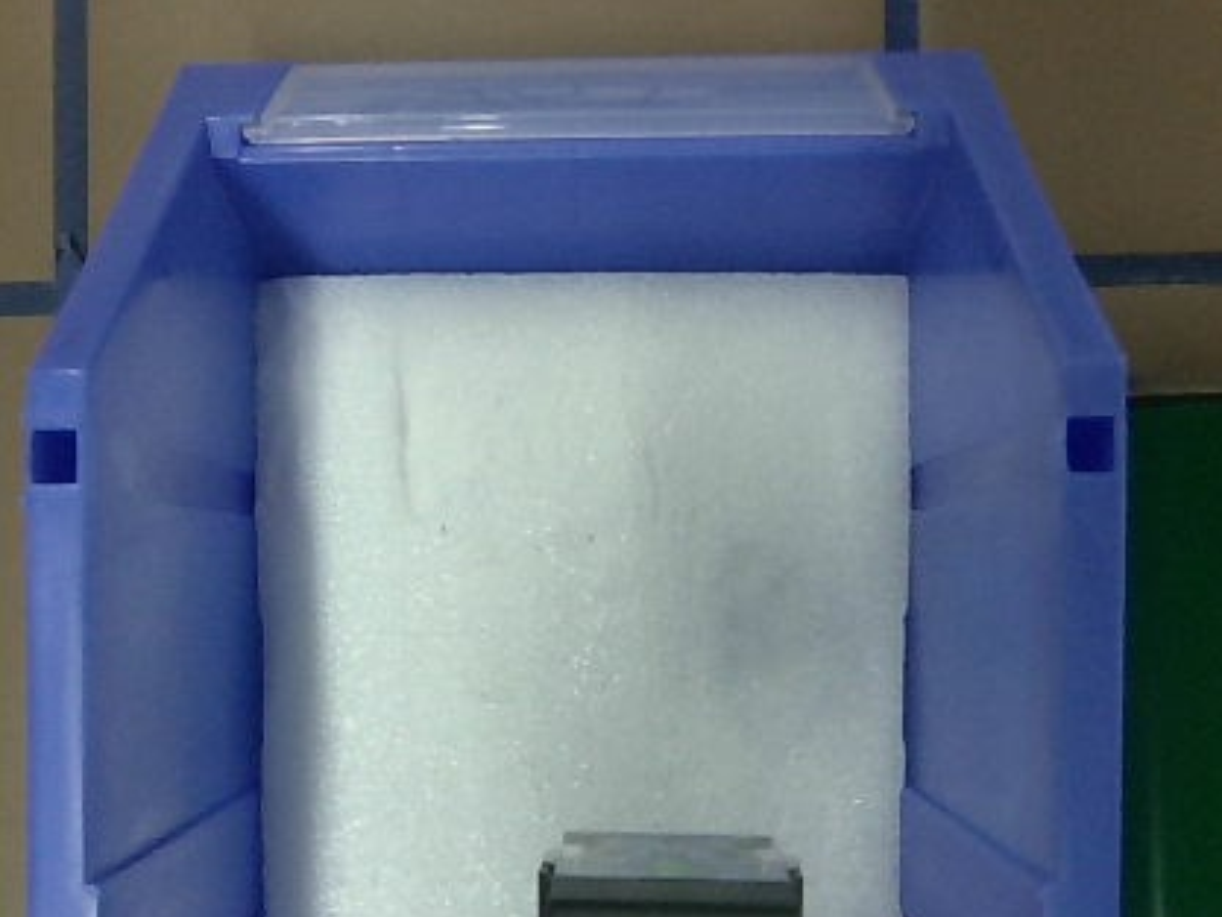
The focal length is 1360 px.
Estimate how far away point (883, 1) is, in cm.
38.5
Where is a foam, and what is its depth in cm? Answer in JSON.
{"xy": [587, 517], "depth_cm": 35.7}
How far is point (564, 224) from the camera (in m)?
0.341
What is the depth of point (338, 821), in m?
0.357
